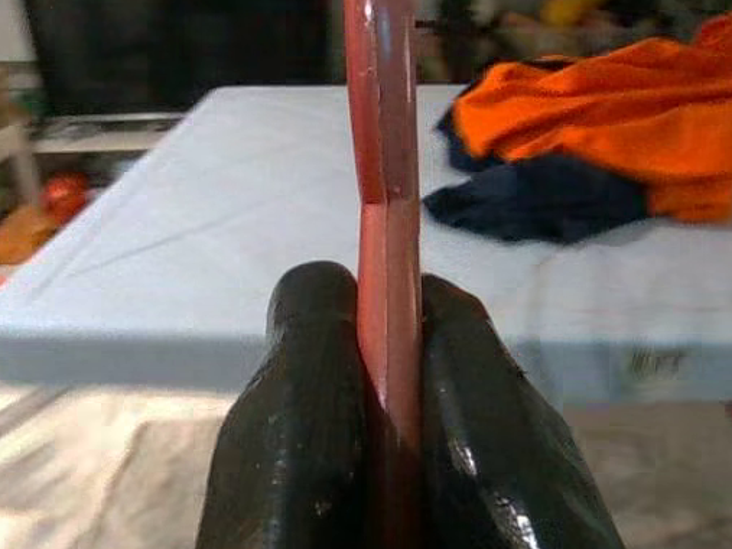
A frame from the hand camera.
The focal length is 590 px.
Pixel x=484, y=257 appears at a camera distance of 42 cm.
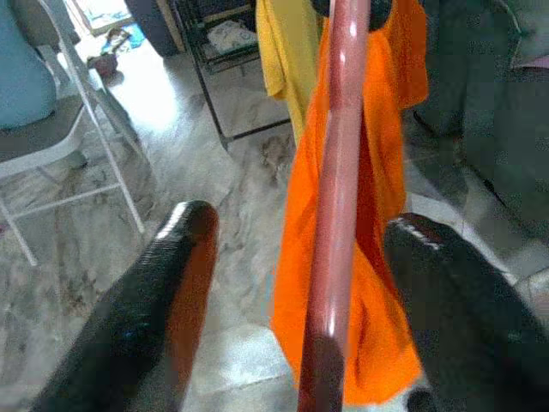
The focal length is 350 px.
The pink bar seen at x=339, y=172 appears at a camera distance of 10 cm.
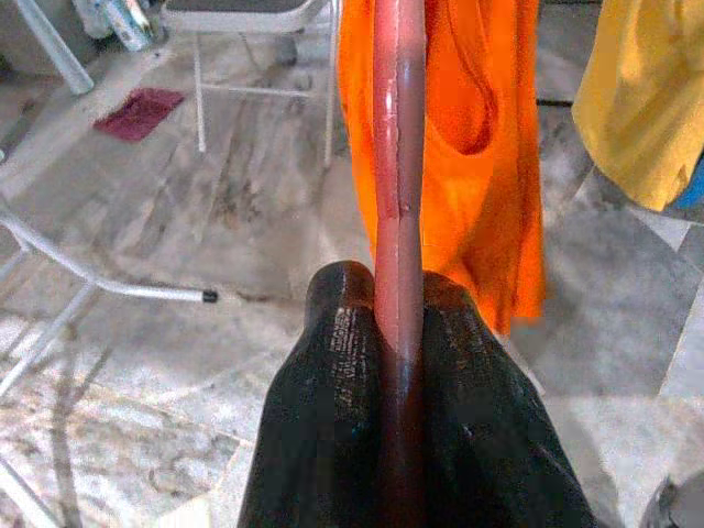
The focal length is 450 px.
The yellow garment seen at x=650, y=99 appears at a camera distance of 85 cm.
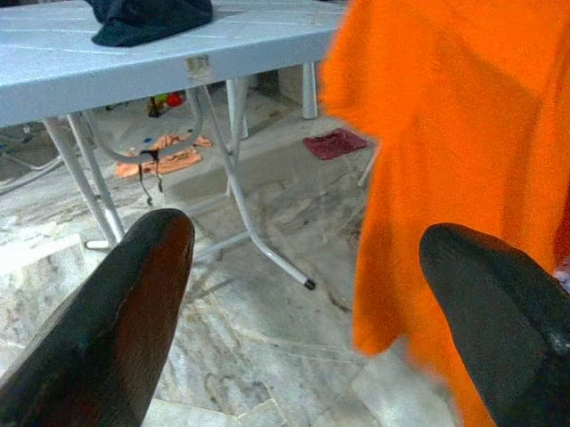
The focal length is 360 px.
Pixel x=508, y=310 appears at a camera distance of 7 cm.
